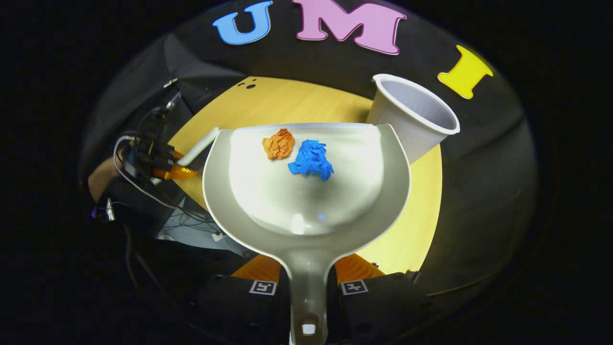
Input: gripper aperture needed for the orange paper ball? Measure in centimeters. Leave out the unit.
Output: 3.6
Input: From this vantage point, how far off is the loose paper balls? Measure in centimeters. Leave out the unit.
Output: 15.7
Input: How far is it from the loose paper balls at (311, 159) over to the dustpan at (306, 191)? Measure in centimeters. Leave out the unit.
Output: 3.8
